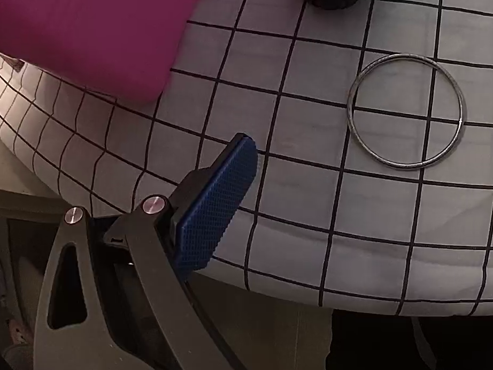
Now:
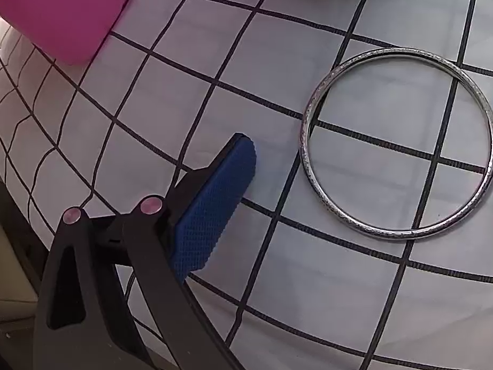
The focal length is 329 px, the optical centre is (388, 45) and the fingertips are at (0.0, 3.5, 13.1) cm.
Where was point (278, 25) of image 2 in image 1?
[314, 48]
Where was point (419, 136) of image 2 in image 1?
[417, 107]
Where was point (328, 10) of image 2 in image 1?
[345, 32]
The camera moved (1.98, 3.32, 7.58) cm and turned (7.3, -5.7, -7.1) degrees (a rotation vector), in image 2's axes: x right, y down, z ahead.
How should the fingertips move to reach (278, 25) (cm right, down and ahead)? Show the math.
Match in image 1: (314, 48)
Lens distortion: small
Corrected for the turn = (314, 48) rotated by (-7.3, 5.7, 7.1) degrees = (345, 83)
Parallax in x = 345 - 278 = 67 px
Pixels from centre = 345 - 388 = -43 px
Depth = (focal length * move right - pixels from centre * move ahead) / parallax = (329 * 1.98 - (-43) * 7.58) / 67 = (651.42 - (-325.94)) / 67 = 977.36 / 67 = 14.6 cm
Right of the camera ≈ -5.1 cm
Down from the camera ≈ -0.9 cm
Offset = (right, down, depth) - fingertips = (-5.1, -0.9, 14.6) - (0.0, 3.5, 13.1) = (-5.1, -4.4, 1.5) cm
Would closing now pinch that exact spot? no
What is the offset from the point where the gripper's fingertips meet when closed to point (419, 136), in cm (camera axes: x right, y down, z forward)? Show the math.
Match in image 1: (417, 107)
Lens distortion: small
Corrected for the turn = (417, 107) rotated by (-7.3, 5.7, 7.1) degrees = (441, 158)
Parallax in x = 441 - 419 = 22 px
Pixels from centre = 441 - 388 = 53 px
Depth = (focal length * move right - pixels from centre * move ahead) / parallax = (329 * 1.98 - 53 * 7.58) / 22 = (651.42 - 401.74) / 22 = 249.68 / 22 = 11.3 cm
Right of the camera = (x - centre x) * depth / focal length = (419 - 388) * 11.3 / 329 = 1.1 cm
Down from the camera = (y - centre y) * depth / focal length = (136 - 45) * 11.3 / 329 = 3.1 cm
Offset = (right, down, depth) - fingertips = (1.1, 3.1, 11.3) - (0.0, 3.5, 13.1) = (1.1, -0.4, -1.8) cm
Would closing now pinch that exact spot? yes
